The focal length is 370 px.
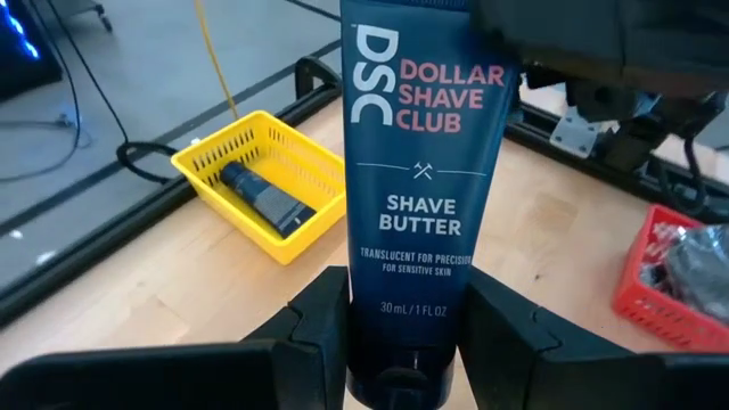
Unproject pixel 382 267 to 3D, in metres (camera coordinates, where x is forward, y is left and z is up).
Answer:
(0.082, -0.003, -0.013)

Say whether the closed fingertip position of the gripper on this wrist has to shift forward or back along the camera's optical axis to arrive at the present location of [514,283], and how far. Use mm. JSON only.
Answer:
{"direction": "forward", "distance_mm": 245}

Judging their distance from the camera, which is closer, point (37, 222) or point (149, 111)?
point (37, 222)

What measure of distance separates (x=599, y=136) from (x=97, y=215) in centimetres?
155.2

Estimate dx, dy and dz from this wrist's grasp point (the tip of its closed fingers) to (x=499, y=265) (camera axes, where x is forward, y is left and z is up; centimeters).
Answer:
(25.7, -12.1, -3.8)

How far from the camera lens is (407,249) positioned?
81 millimetres

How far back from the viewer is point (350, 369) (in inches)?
3.64

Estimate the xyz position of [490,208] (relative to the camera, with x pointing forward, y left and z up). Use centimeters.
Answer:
(41.6, -13.9, 0.0)

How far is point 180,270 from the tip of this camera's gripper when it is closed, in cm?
29.0

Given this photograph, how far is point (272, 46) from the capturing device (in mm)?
2332

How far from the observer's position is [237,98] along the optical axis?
1.938 meters

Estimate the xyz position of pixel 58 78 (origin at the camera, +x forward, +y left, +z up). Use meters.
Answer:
(1.840, 1.557, 0.660)

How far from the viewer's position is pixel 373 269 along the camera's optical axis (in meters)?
0.083

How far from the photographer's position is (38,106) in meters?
1.691

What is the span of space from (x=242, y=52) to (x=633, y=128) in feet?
7.430

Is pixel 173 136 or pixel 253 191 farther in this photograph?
pixel 173 136

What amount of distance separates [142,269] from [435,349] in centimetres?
32.8

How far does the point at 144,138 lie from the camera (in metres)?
1.635

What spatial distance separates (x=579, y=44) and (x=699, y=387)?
0.215ft

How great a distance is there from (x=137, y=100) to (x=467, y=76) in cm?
215.2

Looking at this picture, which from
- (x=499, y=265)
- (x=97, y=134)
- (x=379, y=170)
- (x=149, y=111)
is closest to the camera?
(x=379, y=170)

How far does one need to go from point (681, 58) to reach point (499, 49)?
1.84 inches

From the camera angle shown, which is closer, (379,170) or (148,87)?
(379,170)

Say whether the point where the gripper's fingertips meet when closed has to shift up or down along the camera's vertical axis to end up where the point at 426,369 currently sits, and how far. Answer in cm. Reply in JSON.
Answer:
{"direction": "down", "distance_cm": 1.9}

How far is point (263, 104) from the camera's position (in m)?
1.936

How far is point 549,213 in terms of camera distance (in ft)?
1.378

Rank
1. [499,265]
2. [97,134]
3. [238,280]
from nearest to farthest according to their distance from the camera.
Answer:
[238,280] → [499,265] → [97,134]
